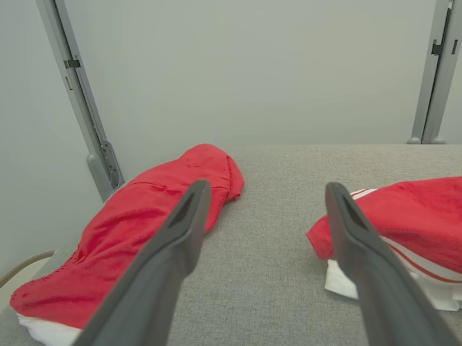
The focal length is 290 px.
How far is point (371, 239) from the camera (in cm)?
7.9
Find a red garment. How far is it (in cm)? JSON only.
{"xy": [61, 297], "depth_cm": 22.8}
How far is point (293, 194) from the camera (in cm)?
35.8
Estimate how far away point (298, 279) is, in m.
0.251
